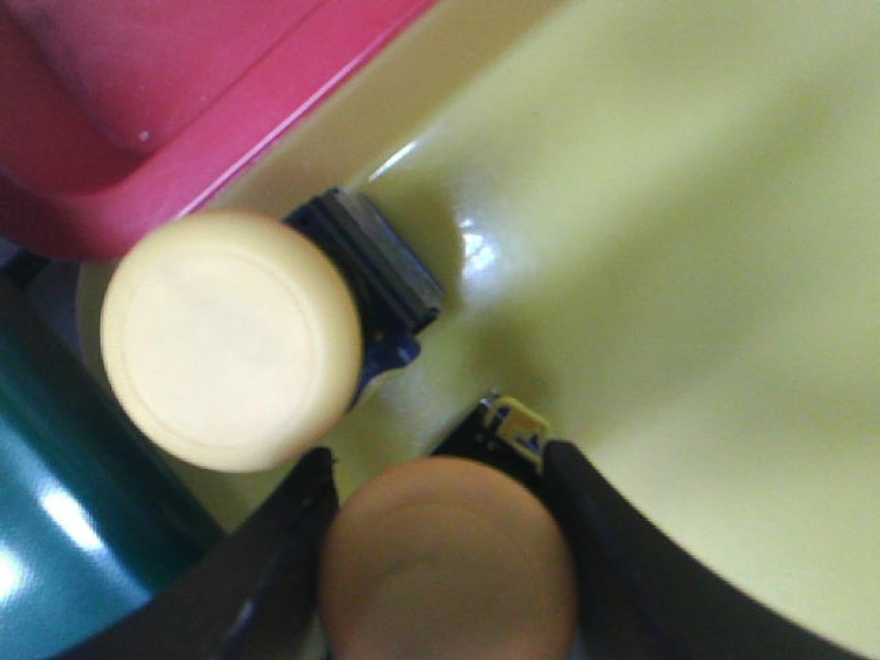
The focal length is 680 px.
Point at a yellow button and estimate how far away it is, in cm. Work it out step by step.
Pixel: (234, 351)
Opposite edges: (172, 223), (289, 457)
Size in pixels = √((289 - 172)² + (457 - 223)²) = 262 px
Actual size ≈ 3.8 cm
Depth = focal length · actual size / size in pixels = 680 · 3.8 / 262 = 9.9 cm
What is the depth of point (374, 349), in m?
0.129
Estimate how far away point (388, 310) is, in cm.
13.1
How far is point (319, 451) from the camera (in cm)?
11.0
